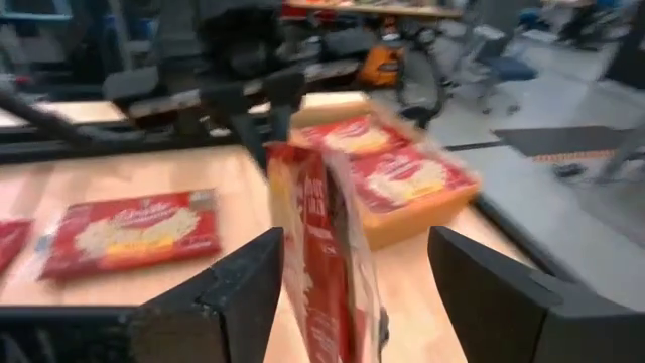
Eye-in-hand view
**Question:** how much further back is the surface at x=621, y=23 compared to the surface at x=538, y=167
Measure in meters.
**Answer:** Roughly 2.29 m

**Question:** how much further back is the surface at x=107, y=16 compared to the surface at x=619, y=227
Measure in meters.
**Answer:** Roughly 0.29 m

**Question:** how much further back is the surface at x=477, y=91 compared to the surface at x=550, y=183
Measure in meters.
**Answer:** Roughly 1.09 m

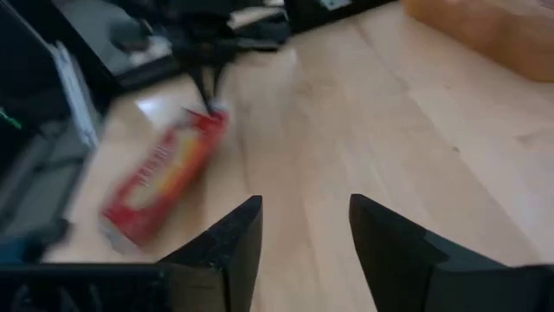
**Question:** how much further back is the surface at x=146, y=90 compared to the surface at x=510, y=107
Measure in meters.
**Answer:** Roughly 0.22 m

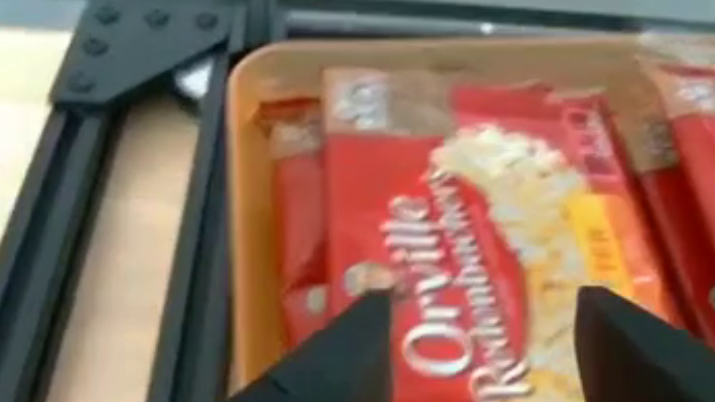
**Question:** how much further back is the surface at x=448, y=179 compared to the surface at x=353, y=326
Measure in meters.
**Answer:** Roughly 0.12 m

